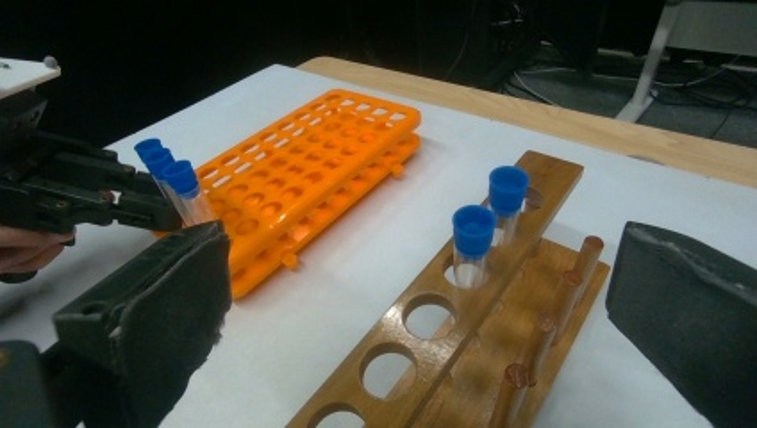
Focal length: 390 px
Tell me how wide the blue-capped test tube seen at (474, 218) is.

0.5 inches

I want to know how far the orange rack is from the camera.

12.7 inches

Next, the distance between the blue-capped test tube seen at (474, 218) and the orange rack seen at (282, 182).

8.2 inches

